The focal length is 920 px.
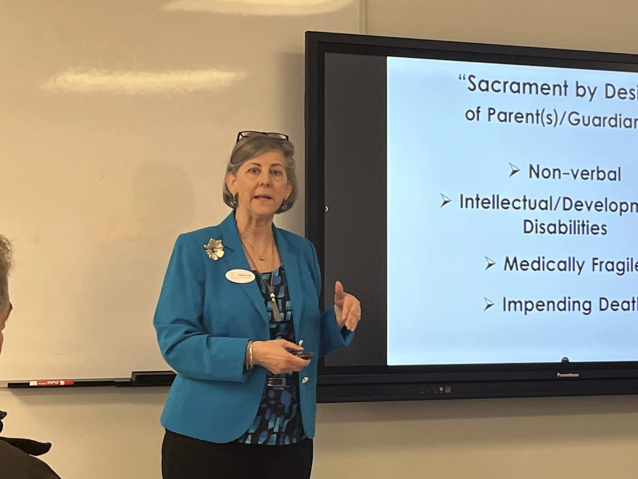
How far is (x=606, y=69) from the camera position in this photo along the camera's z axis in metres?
3.84

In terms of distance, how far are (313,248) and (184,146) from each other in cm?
78

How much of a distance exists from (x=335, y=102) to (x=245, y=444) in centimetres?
144

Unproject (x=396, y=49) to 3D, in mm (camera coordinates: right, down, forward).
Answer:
(305, -748, 3591)

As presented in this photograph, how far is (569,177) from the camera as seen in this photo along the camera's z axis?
12.5ft

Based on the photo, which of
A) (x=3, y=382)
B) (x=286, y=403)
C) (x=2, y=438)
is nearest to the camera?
(x=2, y=438)

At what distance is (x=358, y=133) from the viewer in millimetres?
3560

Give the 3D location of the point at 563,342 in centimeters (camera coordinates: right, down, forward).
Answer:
(100, 42, 375)

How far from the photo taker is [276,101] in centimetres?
358

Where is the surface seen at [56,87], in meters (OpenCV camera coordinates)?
(-0.96, -0.56, 3.36)

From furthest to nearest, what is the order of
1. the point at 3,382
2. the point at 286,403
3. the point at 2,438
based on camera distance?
the point at 3,382
the point at 286,403
the point at 2,438

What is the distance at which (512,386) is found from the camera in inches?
144

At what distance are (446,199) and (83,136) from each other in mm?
1424

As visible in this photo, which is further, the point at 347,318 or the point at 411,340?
the point at 411,340

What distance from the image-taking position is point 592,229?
3.81m

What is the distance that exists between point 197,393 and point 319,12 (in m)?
1.69

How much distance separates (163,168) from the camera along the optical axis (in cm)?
345

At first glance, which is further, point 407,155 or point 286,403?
point 407,155

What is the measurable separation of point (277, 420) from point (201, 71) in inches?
56.8

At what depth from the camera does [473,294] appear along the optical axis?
3683mm

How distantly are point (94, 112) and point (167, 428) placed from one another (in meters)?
1.28

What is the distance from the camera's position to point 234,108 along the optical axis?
354 cm
